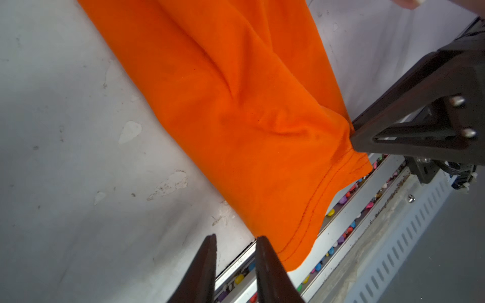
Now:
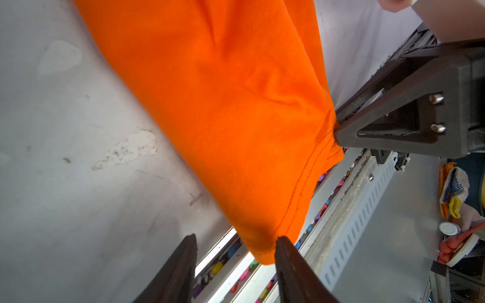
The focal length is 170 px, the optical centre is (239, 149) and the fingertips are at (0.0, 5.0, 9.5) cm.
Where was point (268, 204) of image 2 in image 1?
[280, 220]
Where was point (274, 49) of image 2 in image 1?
[277, 95]
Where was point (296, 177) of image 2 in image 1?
[309, 196]
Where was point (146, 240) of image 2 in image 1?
[181, 250]
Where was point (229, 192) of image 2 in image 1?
[246, 211]
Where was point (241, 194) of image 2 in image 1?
[256, 213]
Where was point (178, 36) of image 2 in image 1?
[206, 100]
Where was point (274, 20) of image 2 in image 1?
[274, 76]
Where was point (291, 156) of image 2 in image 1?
[303, 178]
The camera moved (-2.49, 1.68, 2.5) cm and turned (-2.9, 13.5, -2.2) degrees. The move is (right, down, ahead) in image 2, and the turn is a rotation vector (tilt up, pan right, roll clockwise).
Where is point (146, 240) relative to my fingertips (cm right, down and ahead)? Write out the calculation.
Same point in image 1: (181, 250)
Lens distortion: small
Corrected for the turn = (181, 250) rotated by (2.9, -13.5, 2.2) degrees = (130, 247)
Shift in x = 130 - 146 = -16 px
Pixels from centre = 130 - 239 = -109 px
Depth = (focal length · move right - pixels from centre · move ahead) / shift = (170 · (-2.49) - (-109) · 2.5) / (-16) = (-423.3 - (-272.5)) / (-16) = -150.8 / (-16) = 9.4 cm
Right of the camera ≈ -5.1 cm
Down from the camera ≈ 4.7 cm
Offset = (right, down, depth) - fingertips = (-5.1, 4.7, 9.4) - (0.0, 5.0, 9.5) = (-5.1, -0.3, -0.1) cm
Would the fingertips close on that exact spot? no
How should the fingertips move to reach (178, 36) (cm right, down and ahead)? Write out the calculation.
Same point in image 1: (206, 100)
Lens distortion: small
Corrected for the turn = (206, 100) rotated by (2.9, -13.5, 2.2) degrees = (163, 84)
Shift in y = 84 - 36 = 48 px
Pixels from centre = 84 - 149 = -65 px
Depth = (focal length · move down - pixels from centre · move ahead) / shift = (170 · 1.68 - (-65) · 2.5) / 48 = (285.6 - (-162.5)) / 48 = 448.1 / 48 = 9.3 cm
Right of the camera ≈ -3.3 cm
Down from the camera ≈ -5.8 cm
Offset = (right, down, depth) - fingertips = (-3.3, -5.8, 9.3) - (0.0, 5.0, 9.5) = (-3.3, -10.8, -0.2) cm
Would the fingertips close on that exact spot? no
